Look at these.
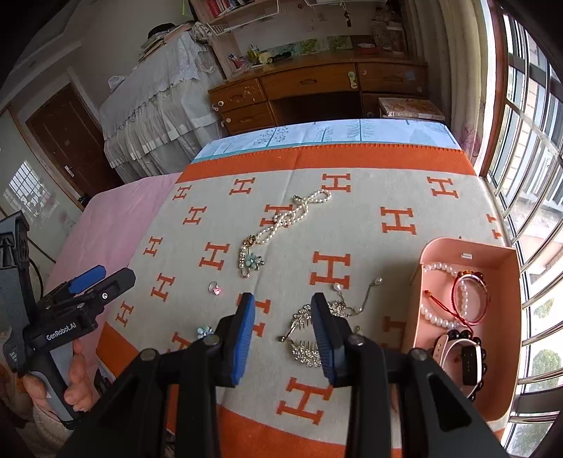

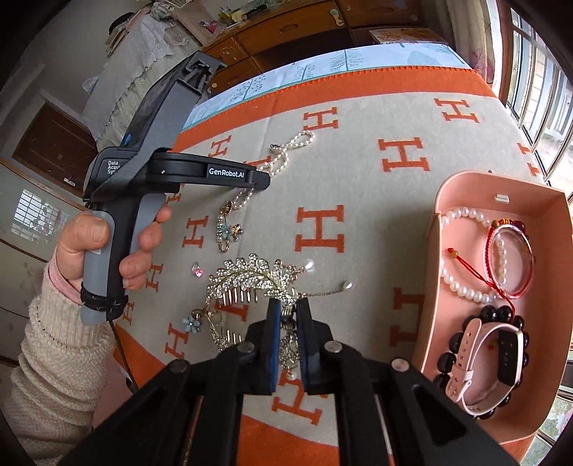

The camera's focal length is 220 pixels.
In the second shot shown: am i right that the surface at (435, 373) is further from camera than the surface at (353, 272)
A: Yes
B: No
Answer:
B
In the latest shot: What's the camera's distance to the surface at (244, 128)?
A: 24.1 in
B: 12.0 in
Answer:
B
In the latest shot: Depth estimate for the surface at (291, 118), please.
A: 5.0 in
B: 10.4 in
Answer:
B
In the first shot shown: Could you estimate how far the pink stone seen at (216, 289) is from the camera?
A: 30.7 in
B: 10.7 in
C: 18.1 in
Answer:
B
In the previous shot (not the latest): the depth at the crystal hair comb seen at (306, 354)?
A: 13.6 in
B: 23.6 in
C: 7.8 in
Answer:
C
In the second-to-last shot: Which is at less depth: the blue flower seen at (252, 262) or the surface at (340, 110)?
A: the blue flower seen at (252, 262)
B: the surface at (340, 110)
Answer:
A
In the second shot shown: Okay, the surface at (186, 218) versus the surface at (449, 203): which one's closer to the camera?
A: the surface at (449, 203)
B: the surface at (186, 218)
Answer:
A
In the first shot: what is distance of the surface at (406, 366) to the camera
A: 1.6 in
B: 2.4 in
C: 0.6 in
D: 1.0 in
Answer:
B
